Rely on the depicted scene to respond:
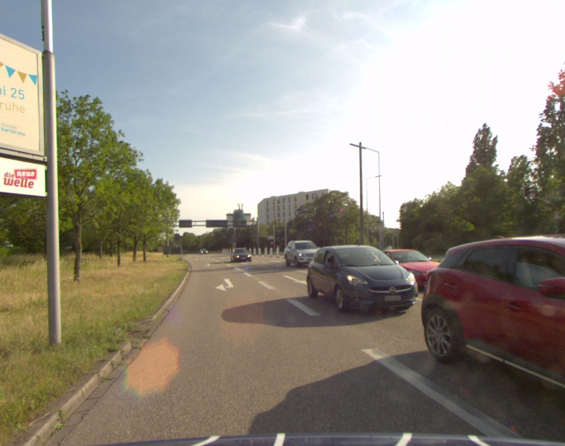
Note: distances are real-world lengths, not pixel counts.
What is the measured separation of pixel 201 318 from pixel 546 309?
746 cm

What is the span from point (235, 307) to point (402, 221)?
6670 centimetres

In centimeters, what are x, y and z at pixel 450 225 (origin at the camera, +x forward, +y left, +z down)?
(5561, -2508, 44)

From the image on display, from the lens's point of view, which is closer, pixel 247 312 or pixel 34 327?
pixel 34 327

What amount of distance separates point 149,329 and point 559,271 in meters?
7.10

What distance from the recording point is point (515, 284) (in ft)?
11.5

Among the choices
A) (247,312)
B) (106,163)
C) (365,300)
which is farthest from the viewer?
(106,163)

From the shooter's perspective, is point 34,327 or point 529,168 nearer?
point 34,327

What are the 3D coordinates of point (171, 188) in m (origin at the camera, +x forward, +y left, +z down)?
(38.76, 11.31, -3.46)

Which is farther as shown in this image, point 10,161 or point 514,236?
point 514,236

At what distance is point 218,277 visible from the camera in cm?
2014

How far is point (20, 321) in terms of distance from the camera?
9087 millimetres

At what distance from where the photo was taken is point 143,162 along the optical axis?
19.8m

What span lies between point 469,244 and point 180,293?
133 ft

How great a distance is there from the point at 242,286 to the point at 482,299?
1245 centimetres

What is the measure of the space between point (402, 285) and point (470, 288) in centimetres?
371

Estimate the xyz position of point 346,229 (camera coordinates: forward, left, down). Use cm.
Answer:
(7474, -1295, 158)

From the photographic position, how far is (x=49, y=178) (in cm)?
553

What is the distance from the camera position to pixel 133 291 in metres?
14.1

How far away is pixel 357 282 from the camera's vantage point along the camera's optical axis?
305 inches

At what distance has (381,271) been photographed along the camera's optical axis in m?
8.05

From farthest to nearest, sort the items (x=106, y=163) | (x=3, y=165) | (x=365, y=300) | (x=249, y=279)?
(x=106, y=163) > (x=249, y=279) > (x=365, y=300) > (x=3, y=165)

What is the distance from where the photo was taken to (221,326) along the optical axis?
7.84 m
